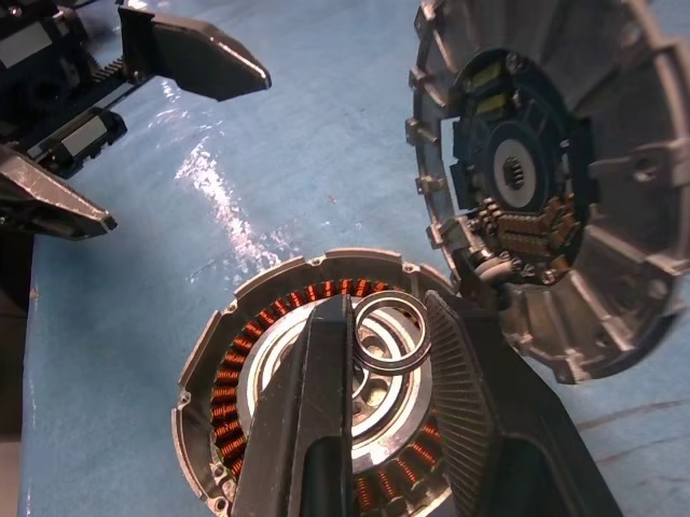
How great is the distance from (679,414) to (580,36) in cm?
12.6

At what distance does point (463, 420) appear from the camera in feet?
0.232

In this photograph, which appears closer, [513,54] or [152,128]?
[513,54]

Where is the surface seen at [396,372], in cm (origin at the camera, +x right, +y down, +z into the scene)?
(1.5, 3.0, 10.9)

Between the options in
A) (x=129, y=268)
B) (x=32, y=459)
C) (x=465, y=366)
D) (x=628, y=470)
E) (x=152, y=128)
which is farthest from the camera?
(x=152, y=128)

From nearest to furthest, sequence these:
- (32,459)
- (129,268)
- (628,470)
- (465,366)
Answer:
(465,366) < (628,470) < (32,459) < (129,268)

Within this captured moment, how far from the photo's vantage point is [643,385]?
0.449 feet

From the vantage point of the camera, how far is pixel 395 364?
4.24 inches

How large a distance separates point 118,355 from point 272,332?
8.8 cm

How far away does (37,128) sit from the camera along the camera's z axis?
0.580 ft

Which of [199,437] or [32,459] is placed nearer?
[199,437]

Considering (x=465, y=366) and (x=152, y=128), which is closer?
(x=465, y=366)

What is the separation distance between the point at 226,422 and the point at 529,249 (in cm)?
9.9

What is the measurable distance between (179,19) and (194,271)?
0.373 ft

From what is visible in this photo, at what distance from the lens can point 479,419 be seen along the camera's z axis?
6.4 centimetres

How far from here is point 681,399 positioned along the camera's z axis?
5.20 inches

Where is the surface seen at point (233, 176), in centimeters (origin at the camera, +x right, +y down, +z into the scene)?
(-6.5, -5.2, 26.8)

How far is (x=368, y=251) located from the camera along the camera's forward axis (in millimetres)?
153

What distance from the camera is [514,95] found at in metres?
0.089

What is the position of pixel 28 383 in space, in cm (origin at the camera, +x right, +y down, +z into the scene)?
(-13.9, 5.7, 18.9)

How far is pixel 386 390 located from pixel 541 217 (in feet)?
0.213

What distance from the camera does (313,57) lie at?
1.199 ft

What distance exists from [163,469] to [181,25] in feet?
0.545
